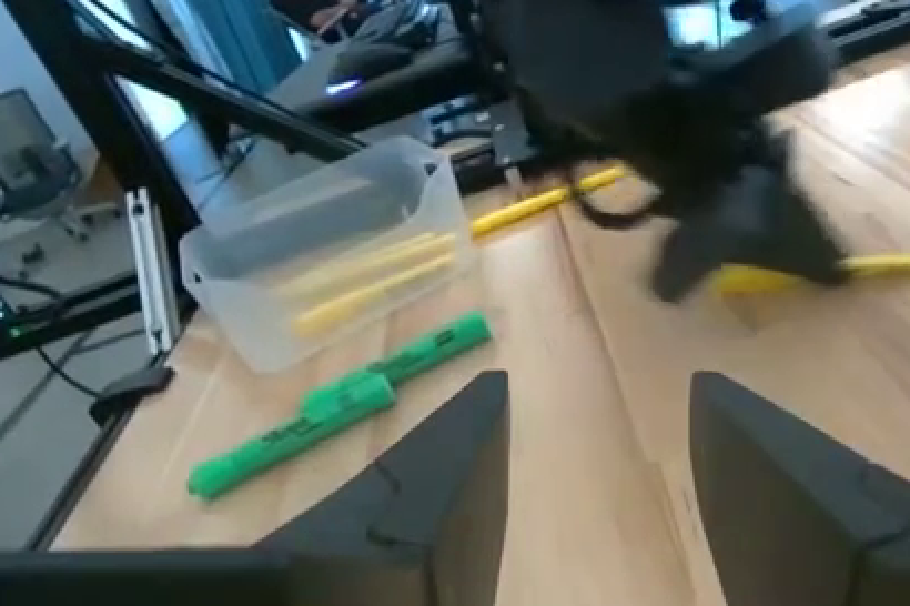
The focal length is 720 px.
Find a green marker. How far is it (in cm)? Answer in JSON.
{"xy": [369, 396], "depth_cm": 40.5}
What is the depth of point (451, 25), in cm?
105.2
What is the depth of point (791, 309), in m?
0.37
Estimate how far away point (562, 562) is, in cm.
28.4
